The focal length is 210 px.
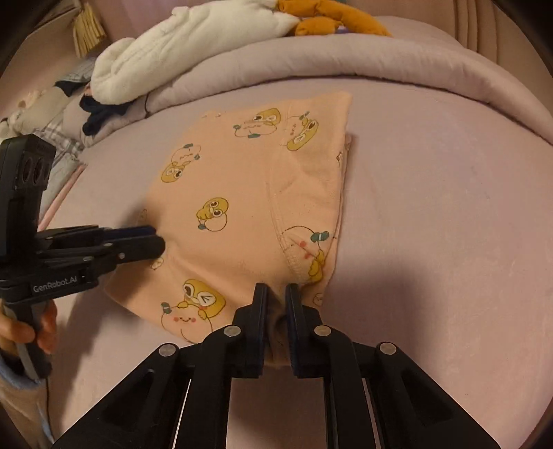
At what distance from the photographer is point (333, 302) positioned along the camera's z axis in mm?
112

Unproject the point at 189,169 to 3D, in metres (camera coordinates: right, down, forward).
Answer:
(-0.076, -0.060, 0.169)

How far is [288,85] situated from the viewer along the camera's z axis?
276 mm

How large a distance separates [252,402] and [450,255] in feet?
0.489

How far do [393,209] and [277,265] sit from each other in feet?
0.294

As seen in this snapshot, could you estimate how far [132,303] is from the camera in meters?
0.132

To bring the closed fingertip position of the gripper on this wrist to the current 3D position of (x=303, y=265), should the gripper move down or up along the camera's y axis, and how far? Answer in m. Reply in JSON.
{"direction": "up", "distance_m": 0.022}

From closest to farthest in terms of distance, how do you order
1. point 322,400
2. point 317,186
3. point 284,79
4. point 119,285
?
point 322,400 → point 317,186 → point 119,285 → point 284,79

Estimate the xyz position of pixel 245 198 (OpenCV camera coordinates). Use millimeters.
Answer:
(-20, -26, 137)

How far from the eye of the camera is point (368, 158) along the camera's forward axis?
0.527 feet

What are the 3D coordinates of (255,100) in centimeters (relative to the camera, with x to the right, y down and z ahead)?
(-3.1, -20.6, 27.0)

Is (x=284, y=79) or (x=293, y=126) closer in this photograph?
(x=293, y=126)

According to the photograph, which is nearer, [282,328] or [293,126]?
[282,328]

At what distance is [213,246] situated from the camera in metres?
0.126

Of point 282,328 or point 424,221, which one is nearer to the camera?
point 282,328

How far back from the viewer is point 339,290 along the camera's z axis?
0.114 meters

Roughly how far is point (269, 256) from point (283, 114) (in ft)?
0.404

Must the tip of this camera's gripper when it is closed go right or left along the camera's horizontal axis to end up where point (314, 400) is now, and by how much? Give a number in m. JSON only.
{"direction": "right", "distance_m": 0.019}

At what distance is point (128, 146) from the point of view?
33.8 centimetres

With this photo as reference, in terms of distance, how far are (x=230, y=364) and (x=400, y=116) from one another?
0.269 metres

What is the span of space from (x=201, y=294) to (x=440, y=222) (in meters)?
0.164

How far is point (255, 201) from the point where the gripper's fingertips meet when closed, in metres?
0.062

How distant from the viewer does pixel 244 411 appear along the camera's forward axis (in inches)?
3.52

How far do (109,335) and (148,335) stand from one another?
0.054 metres

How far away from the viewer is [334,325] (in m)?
0.105

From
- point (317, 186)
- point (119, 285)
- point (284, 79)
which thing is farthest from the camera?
point (284, 79)

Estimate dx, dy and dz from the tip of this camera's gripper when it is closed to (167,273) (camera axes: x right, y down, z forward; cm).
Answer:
(-7.5, -1.3, 0.2)
